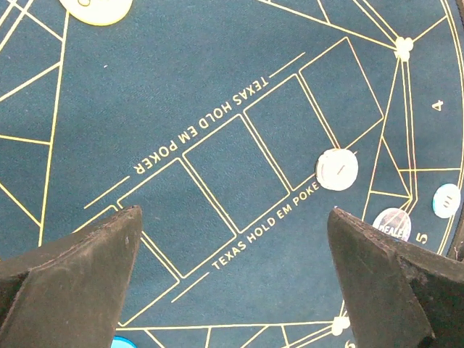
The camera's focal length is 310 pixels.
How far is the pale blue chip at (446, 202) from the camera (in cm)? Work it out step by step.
True span ≈ 4.1 cm
Edges: (446, 183), (446, 218)
Span in pixels = 218 - 183 = 35 px
Depth = focal length × true span / span in pixels = 310 × 4.1 / 35 = 36.3 cm
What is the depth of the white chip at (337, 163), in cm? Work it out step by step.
True span ≈ 4.1 cm
Edges: (337, 148), (337, 191)
Span in pixels = 191 - 148 = 43 px
Depth = focal length × true span / span in pixels = 310 × 4.1 / 43 = 29.6 cm
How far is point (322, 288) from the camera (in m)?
0.324
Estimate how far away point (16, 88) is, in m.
0.210
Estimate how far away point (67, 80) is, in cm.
21.9
